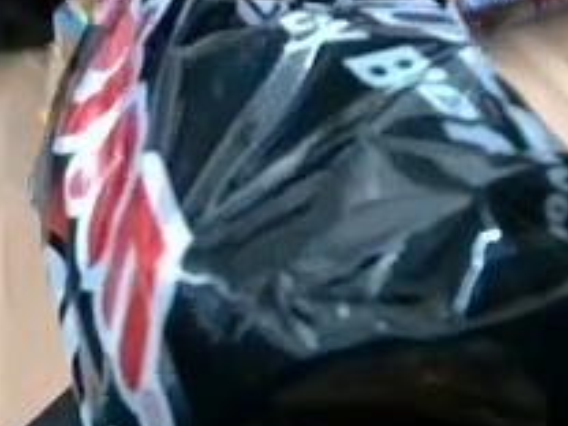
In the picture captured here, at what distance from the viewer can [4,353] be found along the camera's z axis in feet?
1.243

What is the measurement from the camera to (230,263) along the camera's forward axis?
2.60 inches

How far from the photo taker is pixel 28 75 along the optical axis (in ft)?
1.870

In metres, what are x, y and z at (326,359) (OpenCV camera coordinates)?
(0.003, 0.010, 0.059)

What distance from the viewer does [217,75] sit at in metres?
0.080

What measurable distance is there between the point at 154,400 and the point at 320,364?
15 millimetres

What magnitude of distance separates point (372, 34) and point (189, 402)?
0.126 ft

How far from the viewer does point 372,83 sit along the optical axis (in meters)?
0.078

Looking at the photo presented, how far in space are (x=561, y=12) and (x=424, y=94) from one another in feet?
1.379

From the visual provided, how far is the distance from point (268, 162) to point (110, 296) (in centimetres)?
1.7

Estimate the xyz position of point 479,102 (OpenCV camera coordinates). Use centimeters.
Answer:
(1.6, -0.9, 7.6)

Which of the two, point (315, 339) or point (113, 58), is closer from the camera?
point (315, 339)

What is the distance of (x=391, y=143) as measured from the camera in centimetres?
7.2

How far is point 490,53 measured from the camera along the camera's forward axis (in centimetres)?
45.8

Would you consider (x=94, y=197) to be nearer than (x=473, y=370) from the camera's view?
No

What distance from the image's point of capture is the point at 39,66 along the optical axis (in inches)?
22.55

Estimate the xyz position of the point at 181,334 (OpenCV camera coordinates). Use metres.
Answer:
(-0.008, 0.009, 0.065)

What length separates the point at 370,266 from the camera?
6.4 centimetres
